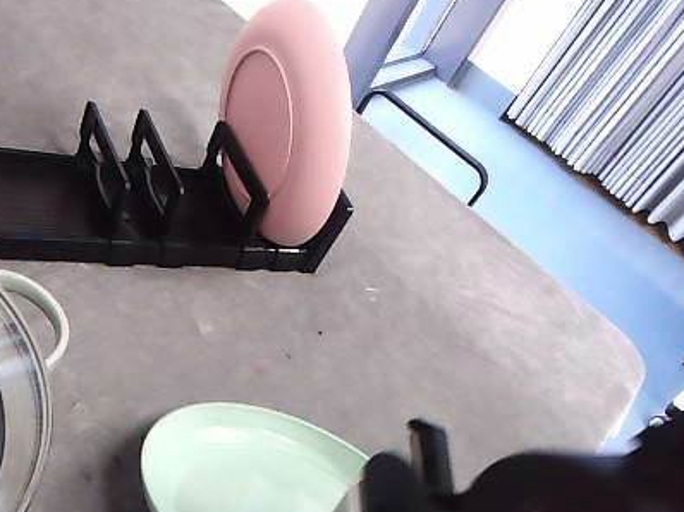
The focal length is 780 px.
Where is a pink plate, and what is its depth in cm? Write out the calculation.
Pixel: (286, 107)
Opposite edges: (257, 15), (328, 216)
Size in the image = √((328 - 257)² + (216 - 15)²) = 213 px
True size ≈ 17.3 cm
Distance from the camera = focal length × true size / size in the image = 780 × 17.3 / 213 = 63.4 cm
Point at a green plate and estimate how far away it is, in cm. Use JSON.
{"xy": [248, 483], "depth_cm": 55.2}
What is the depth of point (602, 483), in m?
0.247
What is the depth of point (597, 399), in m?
0.805
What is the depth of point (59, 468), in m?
0.504
